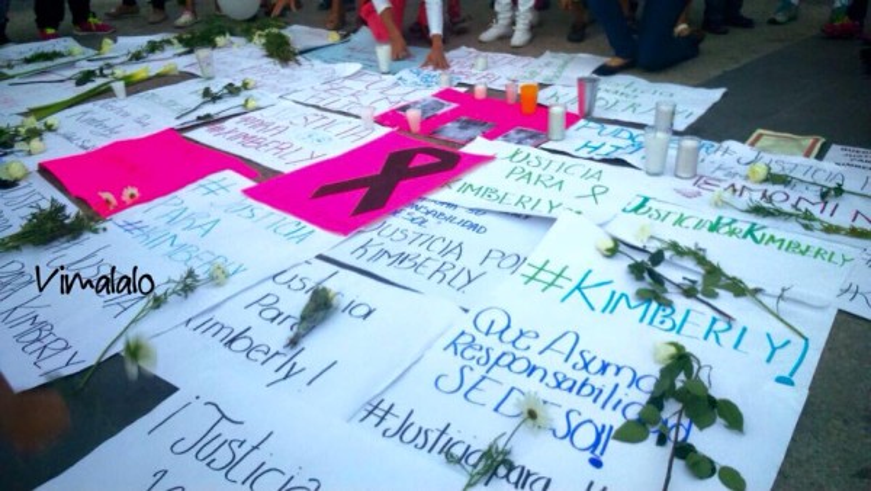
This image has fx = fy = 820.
From the lens, the pink poster located at (363,182) is about 2.21 m away.
From the viewpoint of this photo, the green plant sprig located at (717,279) is 1.70 m away.
Between the paper banner located at (320,349) and the spot at pixel (765,228), the one that lies farther from the camera is the spot at pixel (765,228).
Seen from the camera, the black ribbon symbol located at (391,176) lies at a depth of 2.24 m.
